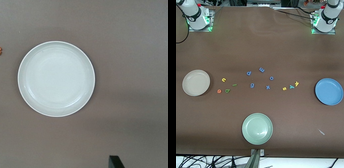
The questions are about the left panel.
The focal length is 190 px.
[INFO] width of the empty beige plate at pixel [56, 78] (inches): 7.9
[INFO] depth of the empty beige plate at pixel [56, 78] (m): 0.516
